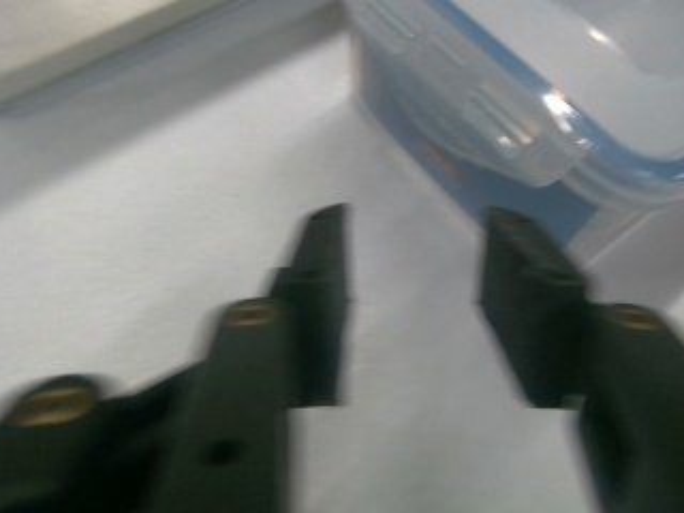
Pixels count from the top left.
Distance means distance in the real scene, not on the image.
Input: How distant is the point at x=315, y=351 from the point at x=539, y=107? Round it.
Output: 7 cm
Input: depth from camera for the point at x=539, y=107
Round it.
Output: 10 cm
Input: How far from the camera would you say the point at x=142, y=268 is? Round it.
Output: 16 cm
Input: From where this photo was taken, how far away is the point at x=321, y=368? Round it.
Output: 9 cm
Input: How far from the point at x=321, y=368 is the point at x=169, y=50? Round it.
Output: 17 cm
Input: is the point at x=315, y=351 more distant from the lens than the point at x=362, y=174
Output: No
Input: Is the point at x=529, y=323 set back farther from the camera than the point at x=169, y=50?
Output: No
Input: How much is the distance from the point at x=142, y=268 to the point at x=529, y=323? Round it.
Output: 12 cm
